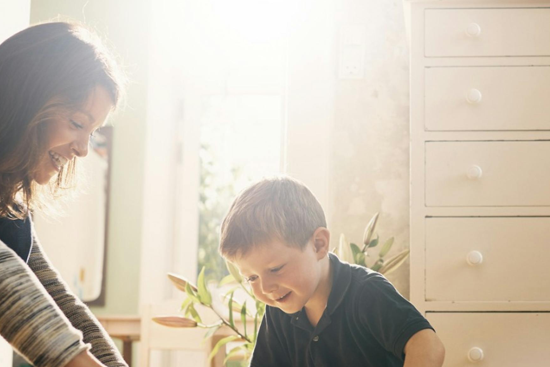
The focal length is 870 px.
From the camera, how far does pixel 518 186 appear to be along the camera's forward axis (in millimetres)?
2046

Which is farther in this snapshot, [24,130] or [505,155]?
[505,155]

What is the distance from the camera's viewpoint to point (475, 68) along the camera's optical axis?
2117mm

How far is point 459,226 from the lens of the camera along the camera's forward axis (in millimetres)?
2045

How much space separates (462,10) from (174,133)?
3.76 m

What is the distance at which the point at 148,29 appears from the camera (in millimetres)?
5737

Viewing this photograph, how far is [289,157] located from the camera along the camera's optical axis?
2.62 meters

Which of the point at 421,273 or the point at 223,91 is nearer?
the point at 421,273

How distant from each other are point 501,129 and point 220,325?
91 centimetres

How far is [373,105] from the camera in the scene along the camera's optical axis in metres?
2.66

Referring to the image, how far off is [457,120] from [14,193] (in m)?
1.10

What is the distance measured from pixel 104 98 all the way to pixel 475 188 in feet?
3.27

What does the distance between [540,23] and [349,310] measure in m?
0.98

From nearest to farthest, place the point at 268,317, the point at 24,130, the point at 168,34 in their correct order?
the point at 24,130 < the point at 268,317 < the point at 168,34

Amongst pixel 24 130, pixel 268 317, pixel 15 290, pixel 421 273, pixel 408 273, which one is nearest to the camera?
pixel 15 290

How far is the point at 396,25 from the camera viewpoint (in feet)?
8.84

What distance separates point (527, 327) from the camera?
1.99 m

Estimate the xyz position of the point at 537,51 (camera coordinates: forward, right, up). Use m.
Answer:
(2.10, 0.65, 0.33)

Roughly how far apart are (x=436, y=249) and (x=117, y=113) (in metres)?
3.83

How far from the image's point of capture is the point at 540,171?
2.05 metres

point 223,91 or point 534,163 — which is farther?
point 223,91

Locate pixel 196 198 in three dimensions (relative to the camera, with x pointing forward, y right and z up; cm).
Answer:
(567, -50, -10)

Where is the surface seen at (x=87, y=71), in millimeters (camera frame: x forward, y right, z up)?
(1389, -286, 171)
